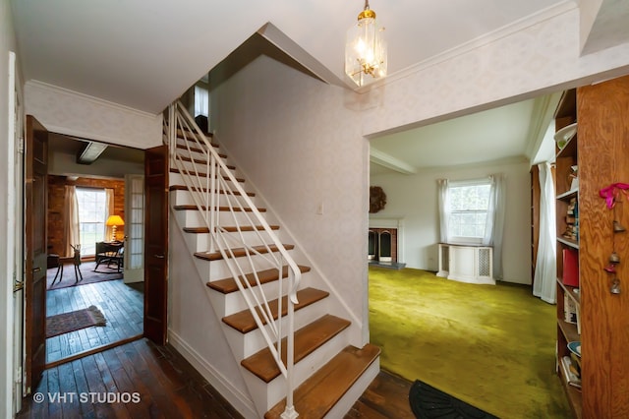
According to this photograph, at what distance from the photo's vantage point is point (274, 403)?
1525 millimetres

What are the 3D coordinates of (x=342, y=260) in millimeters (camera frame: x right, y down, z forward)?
(258, 465, 2242)

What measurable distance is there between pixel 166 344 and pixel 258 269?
4.17 feet

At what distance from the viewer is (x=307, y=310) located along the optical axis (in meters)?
2.12

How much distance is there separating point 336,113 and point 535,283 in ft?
14.5

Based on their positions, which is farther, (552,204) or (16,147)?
(552,204)

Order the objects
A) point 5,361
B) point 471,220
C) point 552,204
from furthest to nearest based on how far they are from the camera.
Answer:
point 471,220 → point 552,204 → point 5,361

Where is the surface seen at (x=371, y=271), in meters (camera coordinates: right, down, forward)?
(1.34, 1.45, 5.68)

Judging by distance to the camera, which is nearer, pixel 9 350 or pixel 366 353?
pixel 9 350

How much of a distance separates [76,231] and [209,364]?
25.0 ft

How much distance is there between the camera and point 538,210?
4145 millimetres

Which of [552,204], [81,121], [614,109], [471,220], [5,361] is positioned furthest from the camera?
[471,220]

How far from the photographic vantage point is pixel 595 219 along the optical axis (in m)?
1.33

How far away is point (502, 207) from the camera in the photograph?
4.86 m

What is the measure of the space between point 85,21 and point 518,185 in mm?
6332

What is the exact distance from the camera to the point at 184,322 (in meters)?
2.35

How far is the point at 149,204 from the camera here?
8.74 ft

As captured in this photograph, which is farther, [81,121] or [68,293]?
[68,293]

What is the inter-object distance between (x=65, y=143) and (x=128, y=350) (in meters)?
3.64

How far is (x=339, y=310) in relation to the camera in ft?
7.40

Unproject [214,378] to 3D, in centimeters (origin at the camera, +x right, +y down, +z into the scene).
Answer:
(-79, 134, 193)

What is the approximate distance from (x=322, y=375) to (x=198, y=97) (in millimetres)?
5967

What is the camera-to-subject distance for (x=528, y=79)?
4.63 feet
